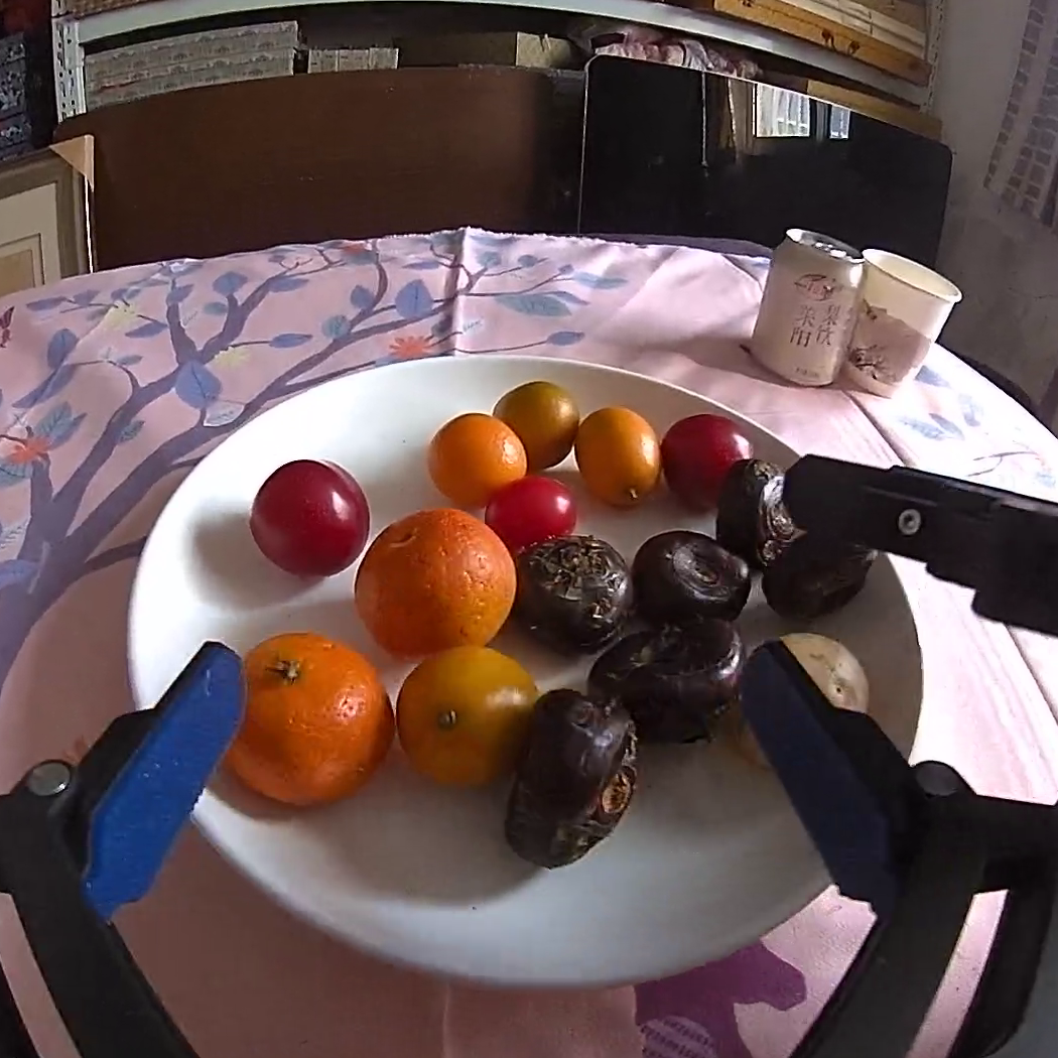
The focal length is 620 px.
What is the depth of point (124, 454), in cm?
26.2
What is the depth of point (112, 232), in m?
0.868
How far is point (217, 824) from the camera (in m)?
0.109
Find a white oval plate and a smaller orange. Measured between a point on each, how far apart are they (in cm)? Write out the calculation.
White oval plate: at (408, 872), depth ≈ 12.8 cm
Smaller orange: at (476, 453), depth ≈ 22.5 cm
Offset in the image plane ≈ 10.6 cm
Depth offset = 22.5 - 12.8 = 9.7 cm
Distance = √(offset in the image plane² + depth offset²) = √(10.6² + 9.7²) = 14.4 cm
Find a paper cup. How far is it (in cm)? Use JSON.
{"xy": [906, 303], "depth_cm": 30.9}
